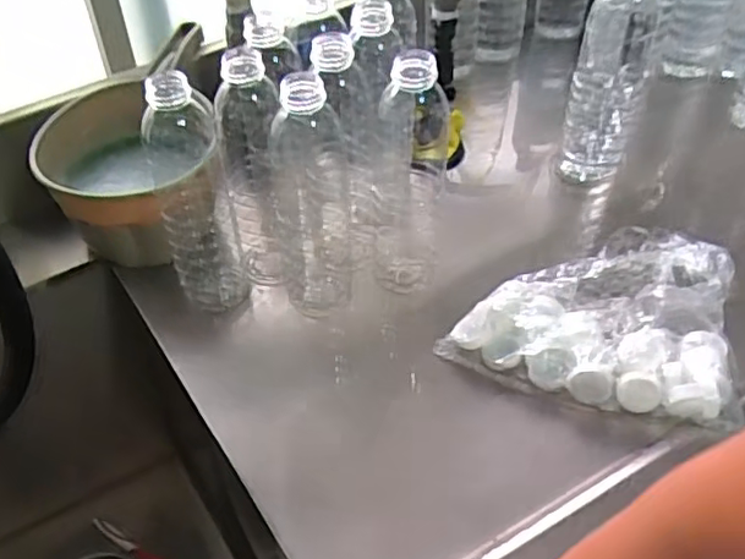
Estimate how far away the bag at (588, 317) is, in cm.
61.0
